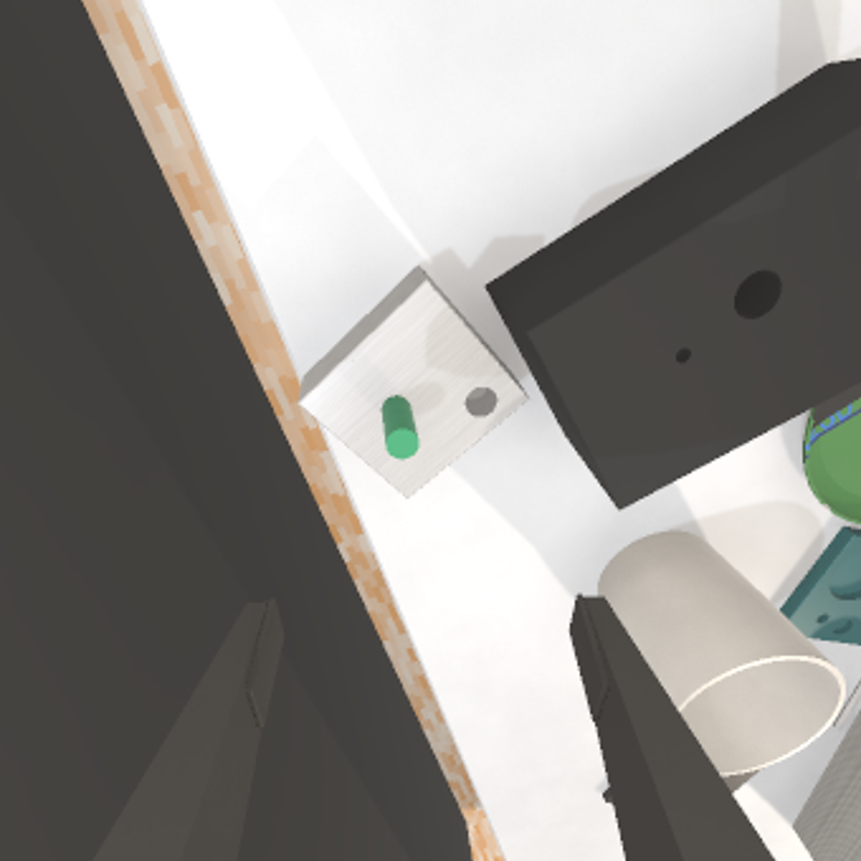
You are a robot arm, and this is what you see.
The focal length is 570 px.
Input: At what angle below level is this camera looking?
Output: 63 deg.
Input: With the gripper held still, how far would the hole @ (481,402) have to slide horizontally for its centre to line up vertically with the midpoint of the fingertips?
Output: 0.035 metres.
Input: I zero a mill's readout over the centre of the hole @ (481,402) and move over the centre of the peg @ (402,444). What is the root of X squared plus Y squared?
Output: 0.033 metres.
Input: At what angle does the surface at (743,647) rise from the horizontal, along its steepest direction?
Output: 89 deg.
